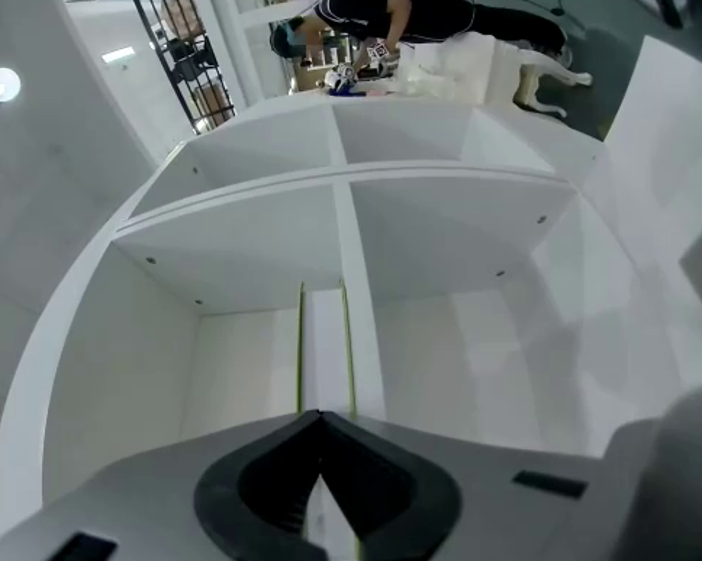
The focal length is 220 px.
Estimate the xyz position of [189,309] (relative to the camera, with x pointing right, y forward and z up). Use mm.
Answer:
(-307, 347, -51)

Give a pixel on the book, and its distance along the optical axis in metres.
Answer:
(321,347), 0.120 metres

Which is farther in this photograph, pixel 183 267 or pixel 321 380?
pixel 183 267

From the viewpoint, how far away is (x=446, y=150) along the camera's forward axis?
0.461 metres

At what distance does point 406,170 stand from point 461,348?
296mm

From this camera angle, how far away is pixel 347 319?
5.14 inches

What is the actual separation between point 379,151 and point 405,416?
1.677 ft

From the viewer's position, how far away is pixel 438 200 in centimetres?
23.4

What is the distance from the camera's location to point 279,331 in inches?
14.70

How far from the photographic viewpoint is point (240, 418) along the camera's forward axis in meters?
0.285

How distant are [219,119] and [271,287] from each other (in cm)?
457.5

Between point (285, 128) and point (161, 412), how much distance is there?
1.844ft

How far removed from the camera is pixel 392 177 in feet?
0.679

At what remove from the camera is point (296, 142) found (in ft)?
1.357

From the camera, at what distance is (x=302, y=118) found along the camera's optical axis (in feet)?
1.233

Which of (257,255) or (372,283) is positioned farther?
(372,283)

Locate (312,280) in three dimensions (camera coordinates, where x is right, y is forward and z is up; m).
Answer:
(-0.058, 0.332, 0.001)
